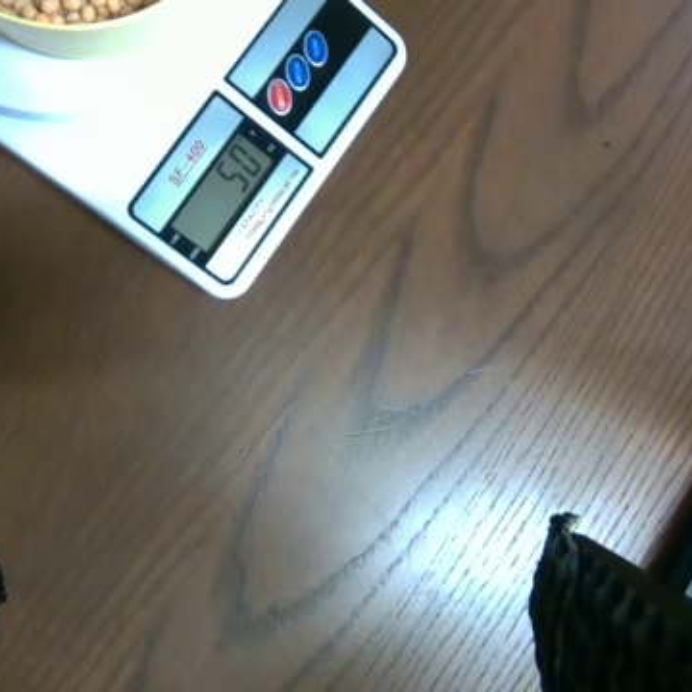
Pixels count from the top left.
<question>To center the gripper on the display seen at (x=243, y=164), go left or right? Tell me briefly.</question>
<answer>Left, that's it.</answer>
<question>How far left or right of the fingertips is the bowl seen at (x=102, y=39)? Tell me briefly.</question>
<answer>About 6.1 cm to the left, I think.</answer>
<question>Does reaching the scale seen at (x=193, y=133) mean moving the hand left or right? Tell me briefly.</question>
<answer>Going by the photo, left.</answer>
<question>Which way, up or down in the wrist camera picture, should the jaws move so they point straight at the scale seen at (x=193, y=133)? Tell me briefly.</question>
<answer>That's a move up.</answer>
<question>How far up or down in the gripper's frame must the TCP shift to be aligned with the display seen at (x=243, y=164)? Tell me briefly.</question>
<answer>The gripper should go 2.3 cm up.</answer>
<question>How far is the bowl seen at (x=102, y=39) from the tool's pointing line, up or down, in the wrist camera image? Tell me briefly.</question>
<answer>You need 7.3 cm up.</answer>
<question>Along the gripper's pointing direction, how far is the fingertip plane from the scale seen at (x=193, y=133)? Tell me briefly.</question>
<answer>About 21.4 cm.</answer>
